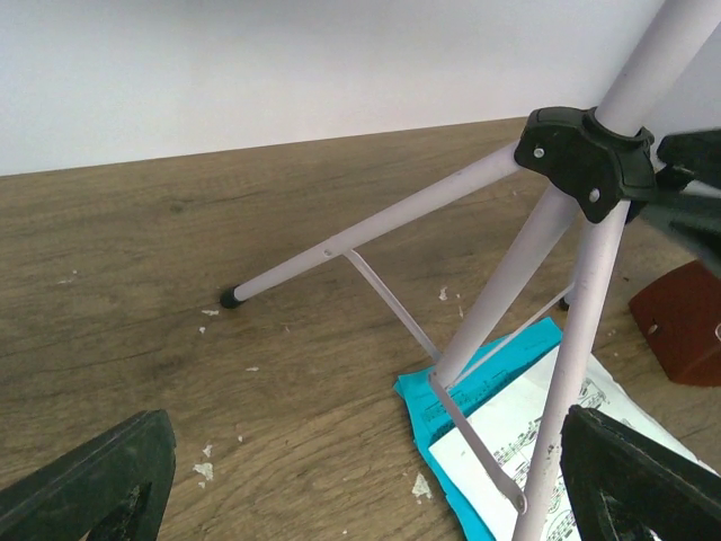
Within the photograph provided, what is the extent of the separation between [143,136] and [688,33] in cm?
51.5

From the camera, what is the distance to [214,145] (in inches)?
21.70

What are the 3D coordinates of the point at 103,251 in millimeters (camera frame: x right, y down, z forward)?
(-257, -22, 430)

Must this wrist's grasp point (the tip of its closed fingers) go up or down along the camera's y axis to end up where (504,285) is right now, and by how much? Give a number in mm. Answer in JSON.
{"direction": "up", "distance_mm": 28}

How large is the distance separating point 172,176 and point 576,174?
1.505ft

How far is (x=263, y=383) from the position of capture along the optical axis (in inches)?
14.67

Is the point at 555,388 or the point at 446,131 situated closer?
the point at 555,388

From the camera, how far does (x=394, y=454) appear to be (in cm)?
35.4

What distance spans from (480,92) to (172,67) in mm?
437

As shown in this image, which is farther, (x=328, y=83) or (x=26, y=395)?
(x=328, y=83)

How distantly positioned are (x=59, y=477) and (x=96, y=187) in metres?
0.504

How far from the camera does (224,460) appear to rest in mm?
330

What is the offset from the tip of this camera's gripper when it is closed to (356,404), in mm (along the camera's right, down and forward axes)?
(-8, 76, 281)

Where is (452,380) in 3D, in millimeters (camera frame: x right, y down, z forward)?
(61, 74, 308)

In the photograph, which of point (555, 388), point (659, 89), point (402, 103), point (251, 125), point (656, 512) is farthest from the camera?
point (402, 103)

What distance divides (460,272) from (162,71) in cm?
38.5

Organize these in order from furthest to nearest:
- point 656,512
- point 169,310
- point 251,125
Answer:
1. point 251,125
2. point 169,310
3. point 656,512

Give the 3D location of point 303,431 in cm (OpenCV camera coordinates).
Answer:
(-4.9, 12.6, 35.3)

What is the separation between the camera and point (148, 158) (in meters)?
0.525

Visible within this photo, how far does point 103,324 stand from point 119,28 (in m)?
0.280

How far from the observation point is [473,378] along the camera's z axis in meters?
0.405

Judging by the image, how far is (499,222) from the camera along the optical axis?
22.12 inches

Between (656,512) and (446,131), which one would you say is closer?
(656,512)

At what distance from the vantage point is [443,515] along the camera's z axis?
331 mm

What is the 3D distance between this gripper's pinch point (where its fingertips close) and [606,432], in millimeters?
46

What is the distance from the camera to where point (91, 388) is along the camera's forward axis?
1.134 feet

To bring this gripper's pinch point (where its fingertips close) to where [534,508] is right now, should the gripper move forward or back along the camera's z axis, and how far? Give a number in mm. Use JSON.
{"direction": "forward", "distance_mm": 116}
